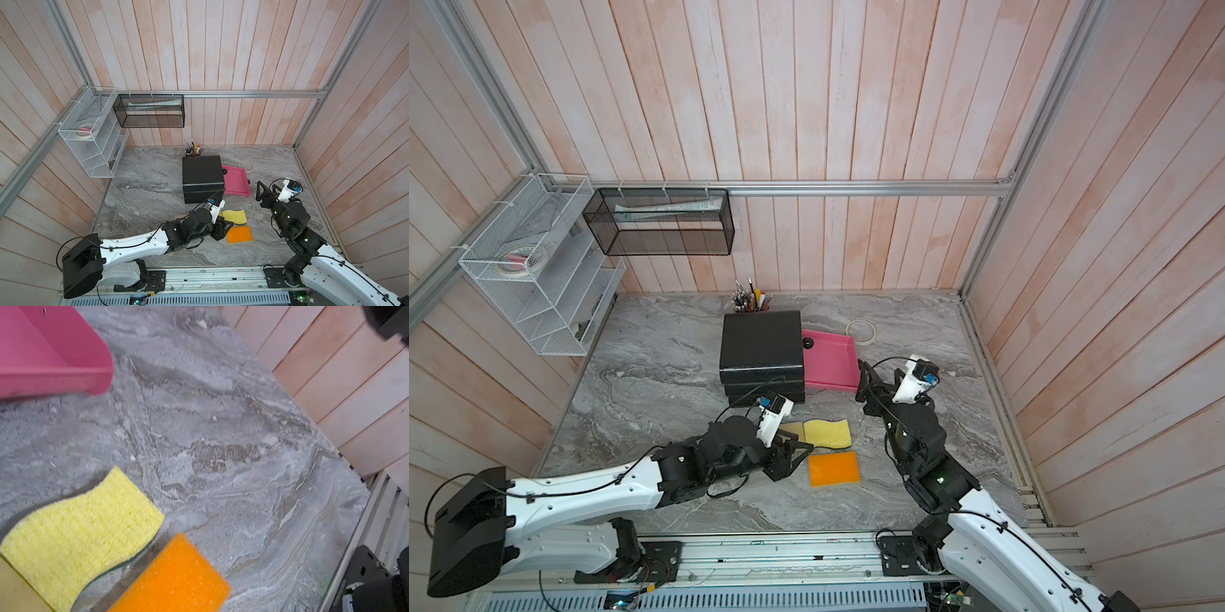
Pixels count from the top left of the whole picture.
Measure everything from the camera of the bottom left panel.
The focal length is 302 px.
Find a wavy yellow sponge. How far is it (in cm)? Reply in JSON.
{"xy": [79, 535], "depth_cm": 22.7}
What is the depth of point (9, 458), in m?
0.25
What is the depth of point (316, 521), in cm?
40.2
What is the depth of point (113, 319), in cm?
38.9
